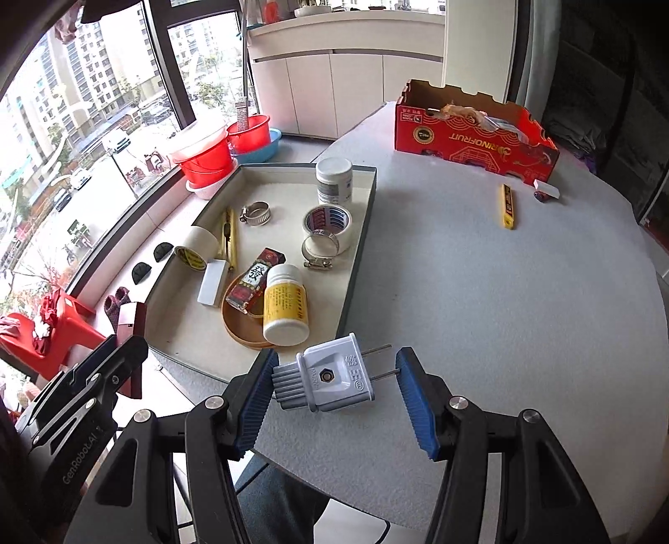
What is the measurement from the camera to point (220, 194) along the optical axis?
314 millimetres

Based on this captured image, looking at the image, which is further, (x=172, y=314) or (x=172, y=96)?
(x=172, y=96)

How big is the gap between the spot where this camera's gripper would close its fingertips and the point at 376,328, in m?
0.105

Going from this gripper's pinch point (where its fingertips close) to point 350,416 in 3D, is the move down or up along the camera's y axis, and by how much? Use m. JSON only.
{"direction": "down", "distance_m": 0.068}

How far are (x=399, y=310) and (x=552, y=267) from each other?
8.80 inches

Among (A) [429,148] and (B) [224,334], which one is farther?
(A) [429,148]

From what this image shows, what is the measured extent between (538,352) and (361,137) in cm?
44.9

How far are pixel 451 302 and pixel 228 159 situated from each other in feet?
4.481

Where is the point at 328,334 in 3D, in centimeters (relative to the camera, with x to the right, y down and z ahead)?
(-0.8, 4.3, 22.6)

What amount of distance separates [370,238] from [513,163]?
0.983ft

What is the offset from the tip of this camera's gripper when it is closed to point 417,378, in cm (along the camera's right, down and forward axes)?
(3.0, -0.1, -3.7)

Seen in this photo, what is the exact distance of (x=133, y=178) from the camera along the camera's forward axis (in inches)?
39.82

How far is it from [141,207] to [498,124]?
1565 millimetres

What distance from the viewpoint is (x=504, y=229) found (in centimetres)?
28.4

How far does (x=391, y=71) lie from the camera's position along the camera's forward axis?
0.863 m

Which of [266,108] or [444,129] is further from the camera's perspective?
[266,108]

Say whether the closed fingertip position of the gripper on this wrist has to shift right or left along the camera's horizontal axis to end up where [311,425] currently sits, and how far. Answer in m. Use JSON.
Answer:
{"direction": "left", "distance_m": 0.022}

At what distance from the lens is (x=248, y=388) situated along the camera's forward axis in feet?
0.276

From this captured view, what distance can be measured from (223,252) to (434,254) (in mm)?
238

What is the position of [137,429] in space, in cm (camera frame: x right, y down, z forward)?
(-6.3, 4.5, 5.3)

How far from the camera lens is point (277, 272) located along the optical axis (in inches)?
8.25

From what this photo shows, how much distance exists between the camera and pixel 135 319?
134mm

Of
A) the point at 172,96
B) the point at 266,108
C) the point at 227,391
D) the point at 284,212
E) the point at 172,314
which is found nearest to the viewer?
the point at 227,391

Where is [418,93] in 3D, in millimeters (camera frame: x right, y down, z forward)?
(189, -448, 457)

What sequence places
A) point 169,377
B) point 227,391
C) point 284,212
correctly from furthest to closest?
point 284,212 > point 169,377 > point 227,391

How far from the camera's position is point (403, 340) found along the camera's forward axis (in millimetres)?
221

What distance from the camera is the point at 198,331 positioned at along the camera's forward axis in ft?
0.766
